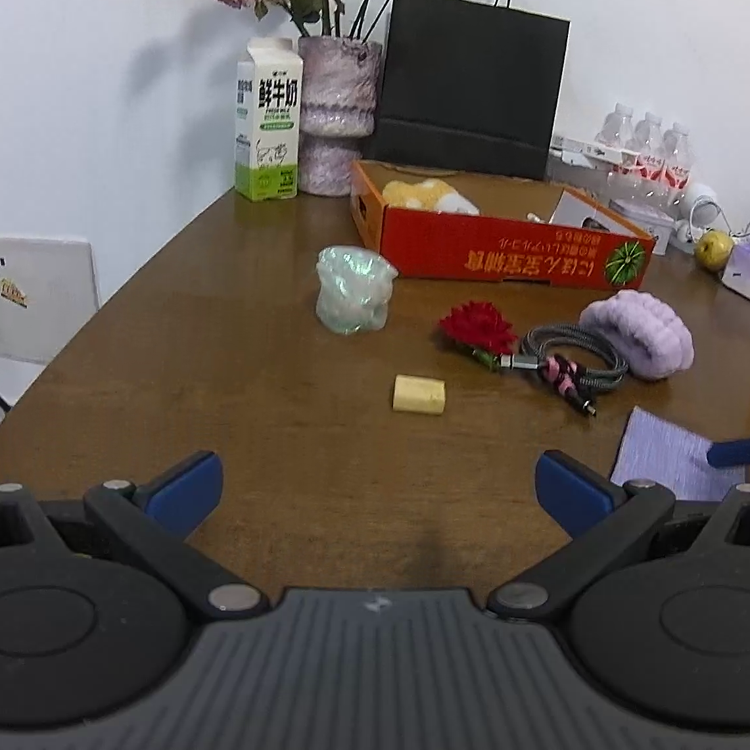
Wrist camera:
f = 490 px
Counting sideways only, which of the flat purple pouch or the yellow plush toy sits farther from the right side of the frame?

The yellow plush toy.

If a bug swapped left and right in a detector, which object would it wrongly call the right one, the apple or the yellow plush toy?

The yellow plush toy.

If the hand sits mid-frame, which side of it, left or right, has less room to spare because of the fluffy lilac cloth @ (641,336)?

Right.

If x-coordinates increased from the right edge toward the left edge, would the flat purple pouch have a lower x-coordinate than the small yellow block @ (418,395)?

Yes.

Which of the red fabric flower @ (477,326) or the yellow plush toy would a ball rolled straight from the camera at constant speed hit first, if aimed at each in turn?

The red fabric flower.

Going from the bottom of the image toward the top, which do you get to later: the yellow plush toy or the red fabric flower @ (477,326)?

The yellow plush toy.

